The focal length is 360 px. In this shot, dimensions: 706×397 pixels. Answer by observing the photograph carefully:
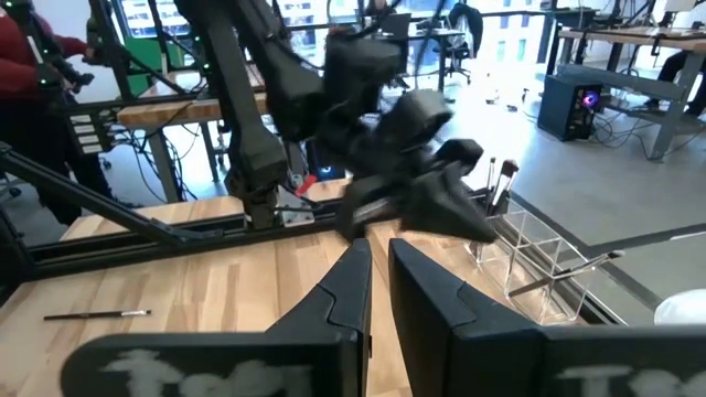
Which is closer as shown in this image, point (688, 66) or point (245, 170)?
point (245, 170)

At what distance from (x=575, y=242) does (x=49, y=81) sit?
246.8cm

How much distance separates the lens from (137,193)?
2402 millimetres

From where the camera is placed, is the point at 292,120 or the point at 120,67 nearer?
the point at 292,120

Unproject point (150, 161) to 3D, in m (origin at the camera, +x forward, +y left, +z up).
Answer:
(1.588, 0.892, 0.152)

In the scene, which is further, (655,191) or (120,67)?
(655,191)

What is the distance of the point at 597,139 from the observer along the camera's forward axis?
3.048m

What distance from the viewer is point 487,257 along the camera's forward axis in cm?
51.9

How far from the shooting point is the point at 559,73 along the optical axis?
3118 mm

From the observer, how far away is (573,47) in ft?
11.180

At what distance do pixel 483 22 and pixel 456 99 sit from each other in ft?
3.275

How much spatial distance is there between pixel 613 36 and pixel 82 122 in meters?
3.549

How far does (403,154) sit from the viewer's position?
1.084ft

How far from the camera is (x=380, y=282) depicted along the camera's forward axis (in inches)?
19.38

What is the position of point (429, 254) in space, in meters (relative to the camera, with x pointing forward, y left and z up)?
(0.541, -0.118, -0.088)

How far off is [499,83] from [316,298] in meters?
4.877

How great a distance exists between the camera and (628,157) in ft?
8.874
